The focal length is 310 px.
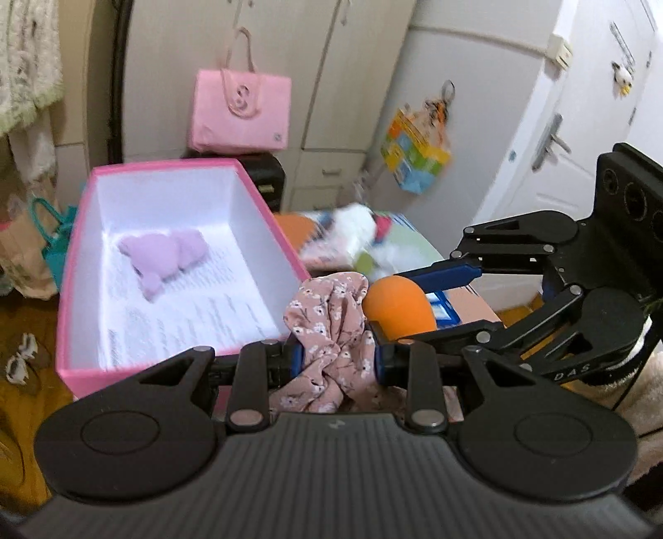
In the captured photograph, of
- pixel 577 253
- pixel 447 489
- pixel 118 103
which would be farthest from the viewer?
pixel 118 103

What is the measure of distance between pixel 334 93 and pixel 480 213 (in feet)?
2.35

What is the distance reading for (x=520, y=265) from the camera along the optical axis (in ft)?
0.60

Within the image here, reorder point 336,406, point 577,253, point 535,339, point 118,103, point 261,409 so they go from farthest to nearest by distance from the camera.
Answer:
point 118,103 → point 577,253 → point 535,339 → point 336,406 → point 261,409

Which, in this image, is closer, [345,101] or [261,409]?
[261,409]

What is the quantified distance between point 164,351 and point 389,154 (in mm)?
1057

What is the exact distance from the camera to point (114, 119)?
81.3 centimetres

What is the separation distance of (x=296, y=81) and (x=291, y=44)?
148 millimetres

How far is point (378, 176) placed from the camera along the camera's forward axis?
1.37 m

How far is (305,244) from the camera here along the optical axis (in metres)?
0.48

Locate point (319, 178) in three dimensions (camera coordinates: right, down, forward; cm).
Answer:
(-6.7, -34.9, 136.1)

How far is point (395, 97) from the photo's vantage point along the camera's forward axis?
3.974ft

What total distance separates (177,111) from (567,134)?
1.37m

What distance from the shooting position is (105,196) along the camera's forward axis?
12.54 inches

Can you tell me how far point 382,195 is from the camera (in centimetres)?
136.1

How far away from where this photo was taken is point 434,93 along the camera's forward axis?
101.7cm

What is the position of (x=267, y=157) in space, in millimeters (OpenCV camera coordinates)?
(-229, -337, 1006)

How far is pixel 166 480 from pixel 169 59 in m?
1.06

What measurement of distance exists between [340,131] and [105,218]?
1082 mm

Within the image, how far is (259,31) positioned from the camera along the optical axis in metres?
0.80

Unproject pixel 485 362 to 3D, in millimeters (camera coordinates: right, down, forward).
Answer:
(48, 34, 86)

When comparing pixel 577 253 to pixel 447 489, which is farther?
pixel 577 253

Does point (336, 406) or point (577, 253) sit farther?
point (577, 253)
